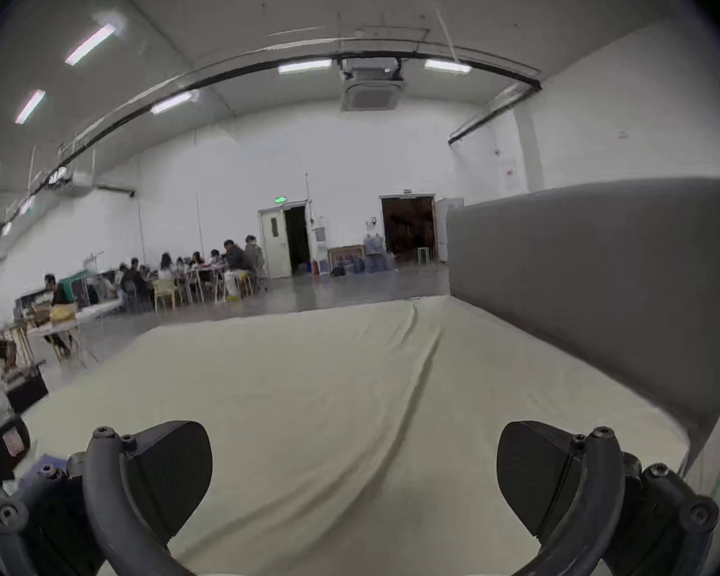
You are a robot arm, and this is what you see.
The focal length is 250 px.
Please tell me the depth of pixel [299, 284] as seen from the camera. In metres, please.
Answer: Pixel [299, 284] sits about 6.041 metres away.
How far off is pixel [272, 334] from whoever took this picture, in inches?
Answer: 43.9 inches or so.
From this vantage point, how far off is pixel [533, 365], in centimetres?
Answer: Roughly 60.9 centimetres from the viewpoint.
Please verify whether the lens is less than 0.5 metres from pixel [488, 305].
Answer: No.
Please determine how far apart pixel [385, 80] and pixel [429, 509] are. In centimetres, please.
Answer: Straight line: 454.2 centimetres.
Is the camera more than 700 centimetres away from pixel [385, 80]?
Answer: No.
